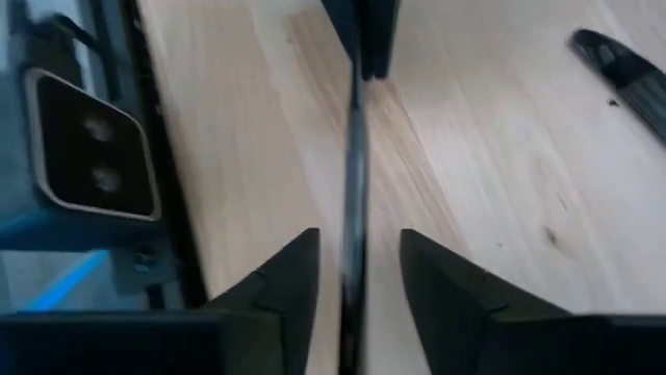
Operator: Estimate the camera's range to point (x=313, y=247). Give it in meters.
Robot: 0.094 meters or so.
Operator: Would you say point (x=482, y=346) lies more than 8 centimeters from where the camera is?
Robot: Nope.
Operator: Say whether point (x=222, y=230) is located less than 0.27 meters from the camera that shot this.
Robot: Yep.
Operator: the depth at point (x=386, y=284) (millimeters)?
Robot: Approximately 121 millimeters.
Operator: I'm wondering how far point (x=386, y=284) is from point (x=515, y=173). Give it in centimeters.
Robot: Somewhere around 6.4 centimeters.
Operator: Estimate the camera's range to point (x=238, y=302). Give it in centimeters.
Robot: About 6.0 centimeters from the camera.
